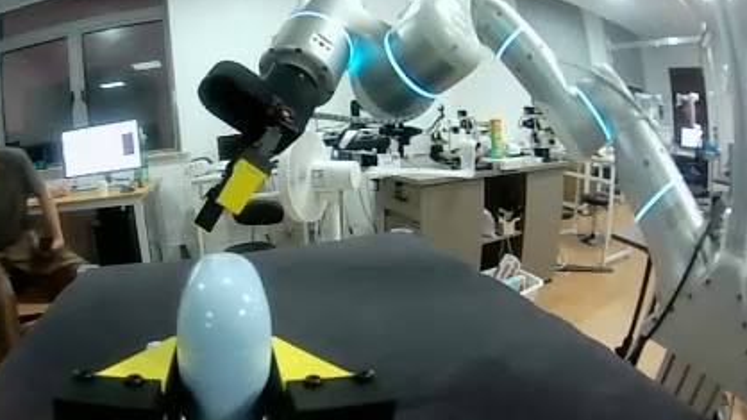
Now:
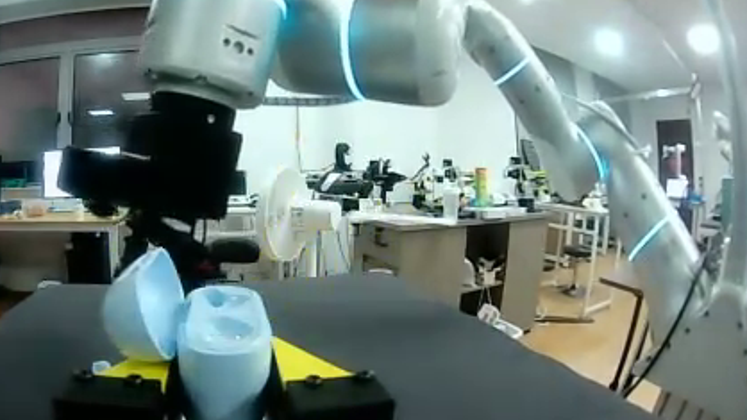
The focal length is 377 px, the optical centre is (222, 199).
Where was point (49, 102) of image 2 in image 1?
[60, 82]
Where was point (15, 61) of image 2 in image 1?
[21, 47]
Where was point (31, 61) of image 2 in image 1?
[38, 45]
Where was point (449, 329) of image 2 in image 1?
[464, 294]
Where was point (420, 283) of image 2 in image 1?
[441, 236]
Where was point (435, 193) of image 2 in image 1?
[451, 144]
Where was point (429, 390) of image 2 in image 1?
[446, 348]
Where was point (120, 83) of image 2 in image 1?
[130, 55]
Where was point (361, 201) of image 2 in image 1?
[380, 156]
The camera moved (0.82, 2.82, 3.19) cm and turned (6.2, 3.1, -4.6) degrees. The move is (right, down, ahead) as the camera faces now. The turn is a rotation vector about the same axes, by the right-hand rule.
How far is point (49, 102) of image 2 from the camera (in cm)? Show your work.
In image 1: (60, 82)
Lens distortion: too large to triangulate
Depth by eye ≈ 284.4 cm
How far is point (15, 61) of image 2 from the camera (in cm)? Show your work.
In image 1: (21, 47)
Lens distortion: too large to triangulate
Depth by eye ≈ 279.3 cm
